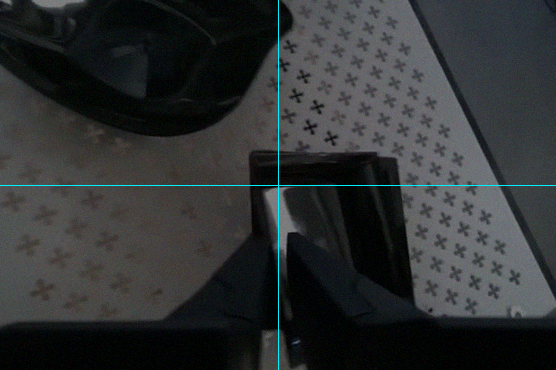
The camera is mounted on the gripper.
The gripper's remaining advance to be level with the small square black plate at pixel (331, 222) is 20 millimeters.
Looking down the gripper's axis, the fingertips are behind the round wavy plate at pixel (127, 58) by 32 millimeters.
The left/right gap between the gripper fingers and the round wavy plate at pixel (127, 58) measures 52 millimeters left.
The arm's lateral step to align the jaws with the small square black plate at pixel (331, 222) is 21 millimeters right.
